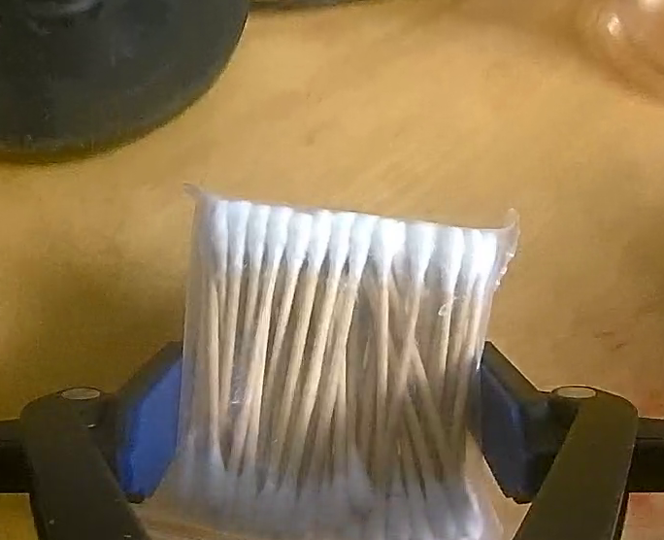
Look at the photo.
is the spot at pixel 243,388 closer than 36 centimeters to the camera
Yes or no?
Yes
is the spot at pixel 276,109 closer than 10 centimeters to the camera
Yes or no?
No
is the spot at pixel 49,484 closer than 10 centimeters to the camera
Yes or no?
Yes
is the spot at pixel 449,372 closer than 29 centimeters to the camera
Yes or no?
Yes
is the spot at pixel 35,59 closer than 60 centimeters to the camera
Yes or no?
Yes
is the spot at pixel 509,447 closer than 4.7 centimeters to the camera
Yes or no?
No
